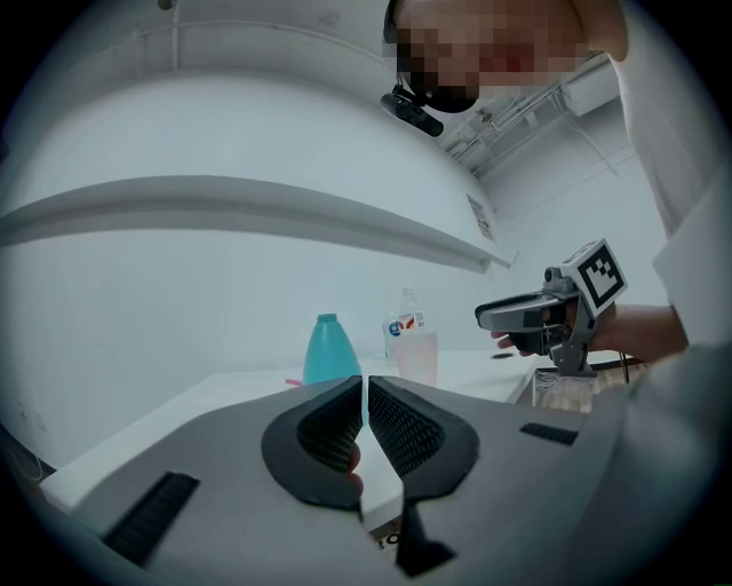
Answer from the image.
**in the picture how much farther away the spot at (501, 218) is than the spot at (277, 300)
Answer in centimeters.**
127

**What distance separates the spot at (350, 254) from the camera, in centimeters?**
88

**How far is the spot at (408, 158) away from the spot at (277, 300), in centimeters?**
144

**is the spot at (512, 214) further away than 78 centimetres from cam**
yes

